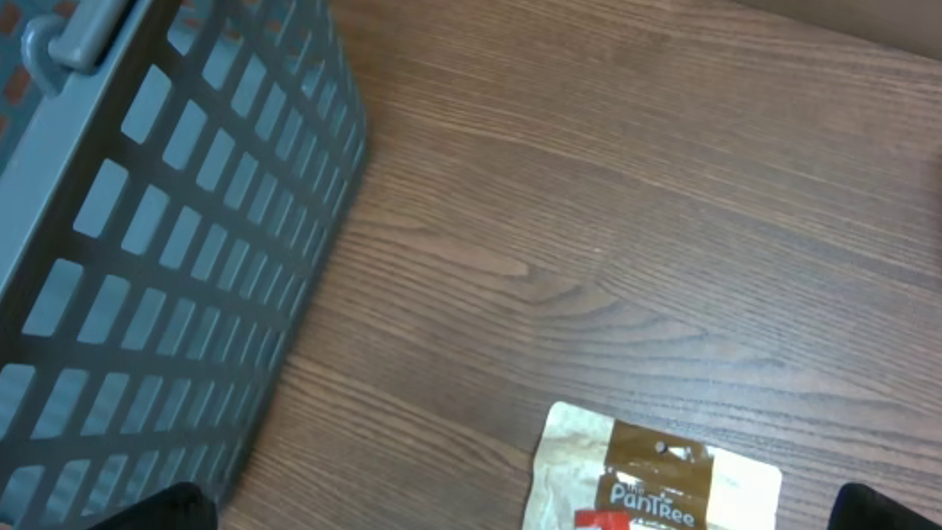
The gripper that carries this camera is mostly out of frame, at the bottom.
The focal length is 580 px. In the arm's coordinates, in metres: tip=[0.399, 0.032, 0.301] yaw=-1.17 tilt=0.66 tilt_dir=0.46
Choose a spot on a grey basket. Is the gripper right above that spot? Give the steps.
Grey basket: at (129, 284)
Where the gripper would land: (532, 454)
Gap right in the picture ~ -0.148 m
Gap up in the picture ~ 0.067 m
Picture right, in the arm's axes = (cos(yaw), sin(yaw)) = (cos(-1.17), sin(-1.17)) = (0.390, -0.921)
Picture up, in the arm's axes = (-sin(yaw), cos(yaw)) = (0.921, 0.390)
Move = gap right * picture right + gap up * picture up = -0.148 * (0.390, -0.921) + 0.067 * (0.921, 0.390) = (0.004, 0.162) m
Target = tip + move = (0.399, 0.032) + (0.004, 0.162) = (0.403, 0.194) m
Length of the move = sqrt(0.004**2 + 0.162**2) = 0.162 m
Lined up (within 0.02 m)? 0.162 >= 0.02, so no
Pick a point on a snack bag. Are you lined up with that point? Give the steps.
Snack bag: at (653, 505)
Where the gripper would land: (532, 454)
Gap right in the picture ~ 0.076 m
Gap up in the picture ~ -0.030 m
Picture right, in the arm's axes = (cos(yaw), sin(yaw)) = (cos(-1.17), sin(-1.17)) = (0.390, -0.921)
Picture up, in the arm's axes = (-sin(yaw), cos(yaw)) = (0.921, 0.390)
Move = gap right * picture right + gap up * picture up = 0.076 * (0.390, -0.921) + (-0.030) * (0.921, 0.390) = (0.002, -0.082) m
Target = tip + move = (0.399, 0.032) + (0.002, -0.082) = (0.401, -0.050) m
Length of the move = sqrt(0.002**2 + (-0.082)**2) = 0.082 m
Lined up (within 0.02 m)? 0.082 >= 0.02, so no
